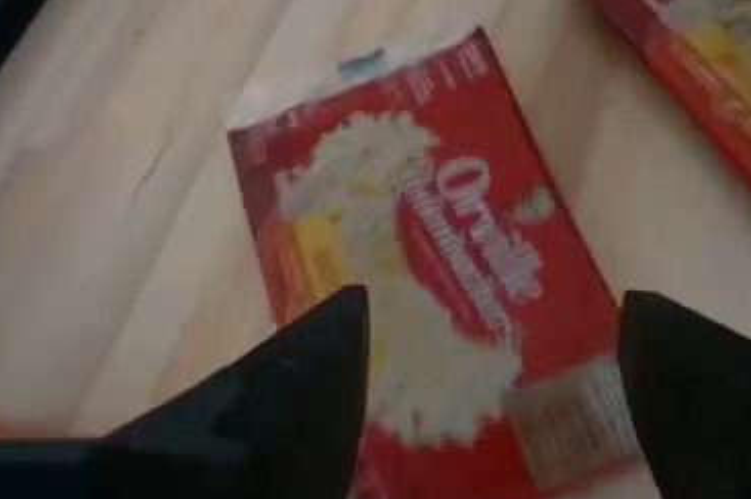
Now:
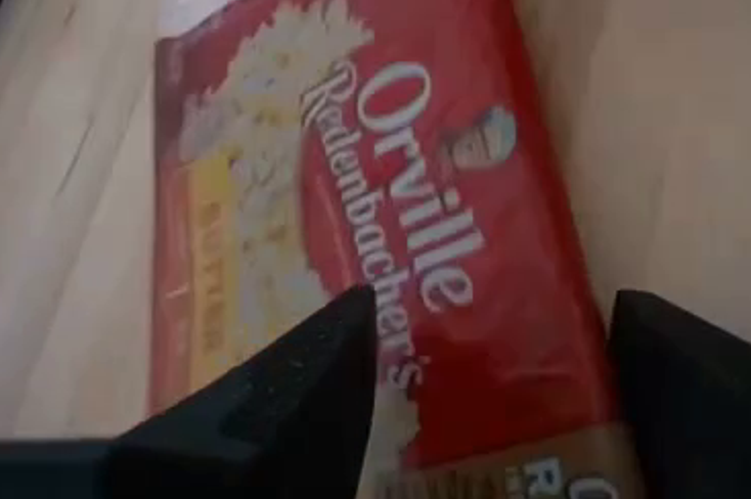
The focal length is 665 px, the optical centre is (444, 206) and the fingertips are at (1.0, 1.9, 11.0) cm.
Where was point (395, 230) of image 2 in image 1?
[480, 259]
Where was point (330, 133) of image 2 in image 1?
[418, 200]
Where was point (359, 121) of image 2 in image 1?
[439, 193]
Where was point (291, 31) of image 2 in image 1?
[367, 132]
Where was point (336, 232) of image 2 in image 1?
[435, 261]
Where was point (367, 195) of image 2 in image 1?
[454, 238]
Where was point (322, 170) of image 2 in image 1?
[416, 224]
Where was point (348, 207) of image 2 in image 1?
[441, 246]
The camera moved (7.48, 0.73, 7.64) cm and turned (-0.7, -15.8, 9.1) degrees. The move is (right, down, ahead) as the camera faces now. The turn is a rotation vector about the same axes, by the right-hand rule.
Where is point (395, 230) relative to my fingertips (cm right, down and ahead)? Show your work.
Same point in image 1: (480, 259)
Lens distortion: small
With the camera's turn undone = (480, 259) rotated by (0.7, 15.8, -9.1) degrees = (679, 232)
Parallax in x = 679 - 395 = 284 px
Pixels from centre = 679 - 444 = 235 px
Depth = (focal length · move right - pixels from centre · move ahead) / parallax = (665 · 7.48 - 235 · 7.64) / 284 = (4974.2 - 1795.4) / 284 = 3178.8 / 284 = 11.2 cm
Right of the camera = (x - centre x) · depth / focal length = (395 - 444) · 11.2 / 665 = -0.8 cm
Down from the camera = (y - centre y) · depth / focal length = (230 - 206) · 11.2 / 665 = 0.4 cm
Offset = (right, down, depth) - fingertips = (-0.8, 0.4, 11.2) - (1.0, 1.9, 11.0) = (-1.8, -1.5, 0.2) cm
Would closing now pinch that exact spot? maybe
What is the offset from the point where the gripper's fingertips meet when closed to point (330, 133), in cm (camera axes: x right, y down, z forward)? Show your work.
Same point in image 1: (418, 200)
Lens distortion: small
With the camera's turn undone = (418, 200) rotated by (0.7, 15.8, -9.1) degrees = (602, 181)
Parallax in x = 602 - 330 = 272 px
Pixels from centre = 602 - 444 = 158 px
Depth = (focal length · move right - pixels from centre · move ahead) / parallax = (665 · 7.48 - 158 · 7.64) / 272 = (4974.2 - 1207.12) / 272 = 3767.08 / 272 = 13.8 cm
Right of the camera = (x - centre x) · depth / focal length = (330 - 444) · 13.8 / 665 = -2.4 cm
Down from the camera = (y - centre y) · depth / focal length = (133 - 206) · 13.8 / 665 = -1.5 cm
Offset = (right, down, depth) - fingertips = (-2.4, -1.5, 13.8) - (1.0, 1.9, 11.0) = (-3.4, -3.4, 2.8) cm
Would closing now pinch that exact spot? no
